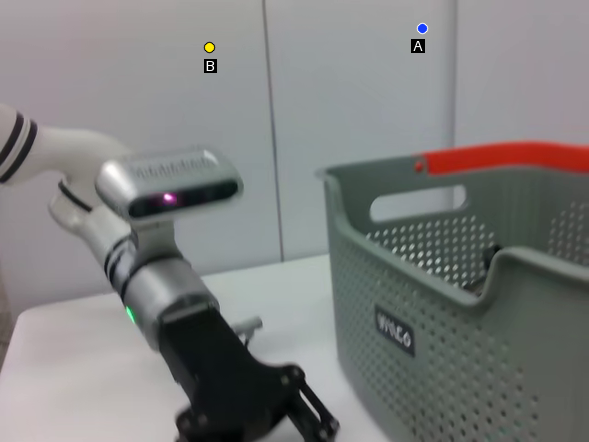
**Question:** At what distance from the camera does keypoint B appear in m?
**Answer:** 0.797 meters.

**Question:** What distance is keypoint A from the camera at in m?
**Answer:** 0.881 meters.

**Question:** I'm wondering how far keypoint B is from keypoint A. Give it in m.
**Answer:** 0.337 meters.

